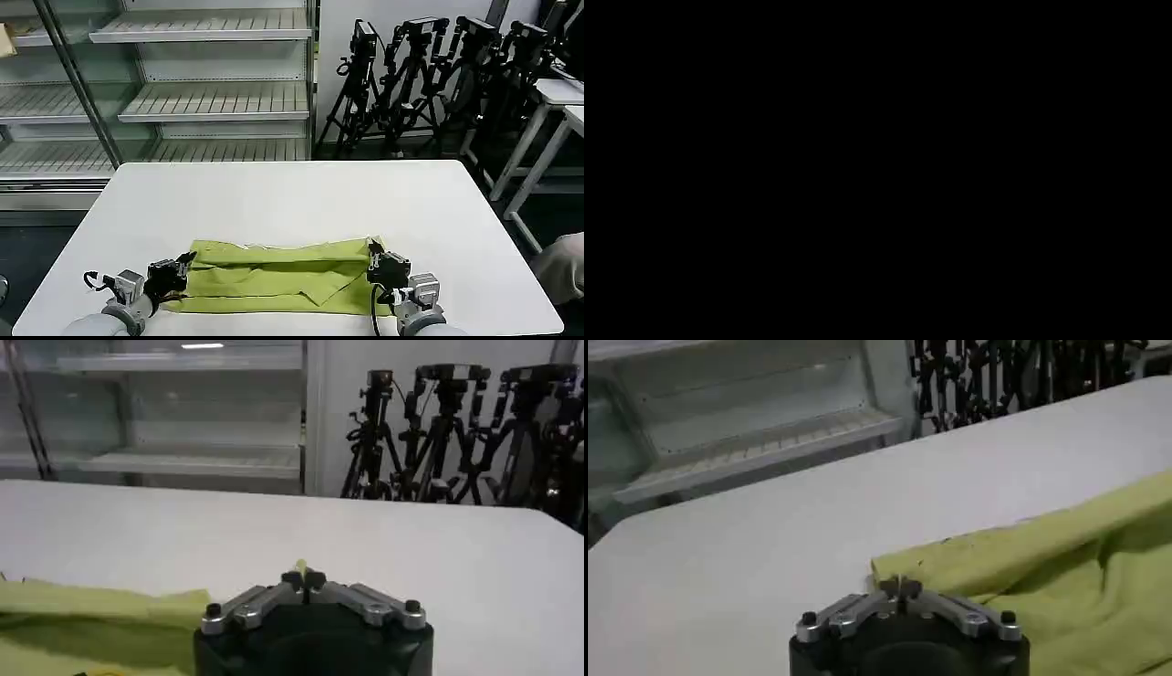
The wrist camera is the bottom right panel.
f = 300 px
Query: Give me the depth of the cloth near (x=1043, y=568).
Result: 24.3 centimeters.
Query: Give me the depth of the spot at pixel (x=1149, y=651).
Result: 17.1 centimeters.
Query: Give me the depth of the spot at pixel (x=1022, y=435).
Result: 52.7 centimeters.
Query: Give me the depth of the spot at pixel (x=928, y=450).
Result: 53.7 centimeters.
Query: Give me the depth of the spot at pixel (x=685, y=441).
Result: 117.2 centimeters.
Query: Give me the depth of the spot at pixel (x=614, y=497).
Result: 86.4 centimeters.
